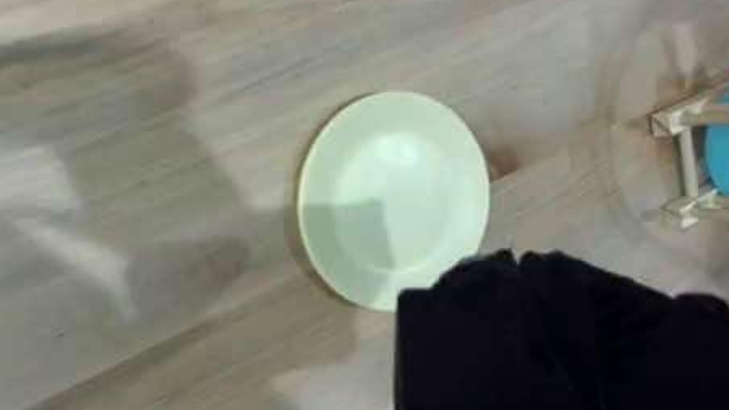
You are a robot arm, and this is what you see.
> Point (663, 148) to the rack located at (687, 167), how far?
2.2cm
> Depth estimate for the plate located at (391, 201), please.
31.2cm
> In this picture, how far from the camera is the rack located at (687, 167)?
41.3cm
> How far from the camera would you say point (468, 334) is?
14.9cm
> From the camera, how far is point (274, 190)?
28.6cm
